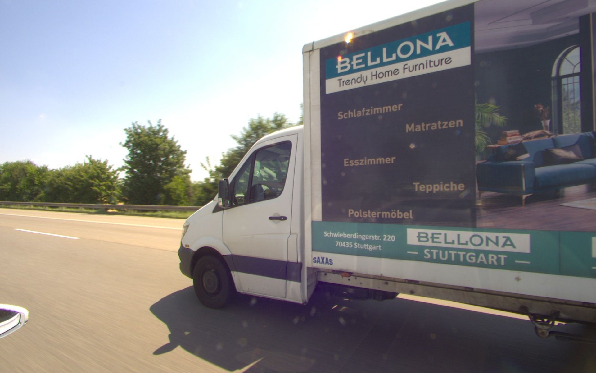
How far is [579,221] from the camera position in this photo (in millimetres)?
2039

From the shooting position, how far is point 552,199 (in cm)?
212

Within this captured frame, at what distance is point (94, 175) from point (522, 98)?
38.7 metres

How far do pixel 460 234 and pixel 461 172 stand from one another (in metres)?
0.47

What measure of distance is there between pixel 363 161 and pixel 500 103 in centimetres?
119

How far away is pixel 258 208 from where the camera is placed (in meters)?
3.71

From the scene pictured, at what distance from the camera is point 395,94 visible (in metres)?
2.66

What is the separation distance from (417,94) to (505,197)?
1027 millimetres

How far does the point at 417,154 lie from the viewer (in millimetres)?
2562

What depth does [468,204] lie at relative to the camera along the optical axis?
236 centimetres

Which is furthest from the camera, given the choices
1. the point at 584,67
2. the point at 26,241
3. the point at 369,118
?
the point at 26,241

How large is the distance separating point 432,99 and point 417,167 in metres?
0.54

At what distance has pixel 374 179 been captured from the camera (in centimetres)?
299

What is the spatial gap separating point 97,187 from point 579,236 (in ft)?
121

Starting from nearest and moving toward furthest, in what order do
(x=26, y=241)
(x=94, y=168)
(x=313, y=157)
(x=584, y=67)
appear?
(x=584, y=67), (x=313, y=157), (x=26, y=241), (x=94, y=168)

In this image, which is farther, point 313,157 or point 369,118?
point 313,157

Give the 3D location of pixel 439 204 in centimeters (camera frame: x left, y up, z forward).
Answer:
(-114, -10, 247)

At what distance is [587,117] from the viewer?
2.04m

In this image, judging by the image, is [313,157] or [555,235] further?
[313,157]

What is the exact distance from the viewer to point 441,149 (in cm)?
247

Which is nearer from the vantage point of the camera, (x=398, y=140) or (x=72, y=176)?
(x=398, y=140)

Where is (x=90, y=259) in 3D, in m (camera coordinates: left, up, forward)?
(4.89, -1.53, 7.17)

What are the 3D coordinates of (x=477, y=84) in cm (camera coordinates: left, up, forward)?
(-138, 80, 235)
